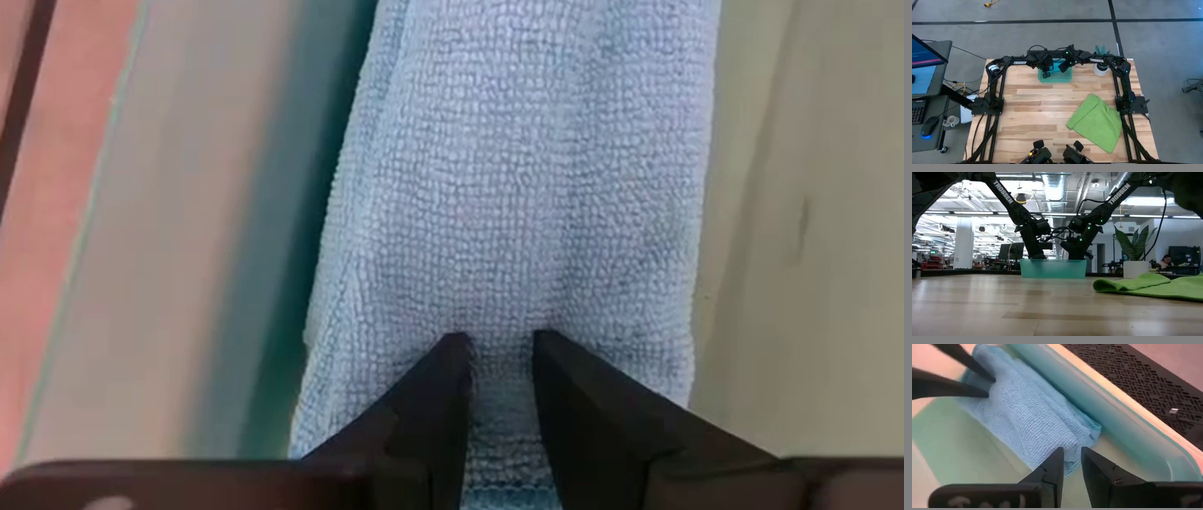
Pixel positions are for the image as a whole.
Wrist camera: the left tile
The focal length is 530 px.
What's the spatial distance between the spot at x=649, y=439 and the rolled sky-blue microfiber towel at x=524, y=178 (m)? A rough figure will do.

I'd say 0.05 metres.

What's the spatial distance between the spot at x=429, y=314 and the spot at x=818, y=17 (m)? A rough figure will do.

I'd say 0.10 metres.

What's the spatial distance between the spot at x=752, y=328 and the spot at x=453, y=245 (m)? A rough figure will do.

I'd say 0.06 metres.

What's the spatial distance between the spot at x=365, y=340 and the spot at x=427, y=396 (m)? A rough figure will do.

I'd say 0.03 metres.

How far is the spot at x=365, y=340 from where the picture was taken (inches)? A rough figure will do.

The camera is 4 inches from the spot at x=365, y=340.

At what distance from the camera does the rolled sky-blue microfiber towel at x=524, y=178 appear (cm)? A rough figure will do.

It's about 10 centimetres away.

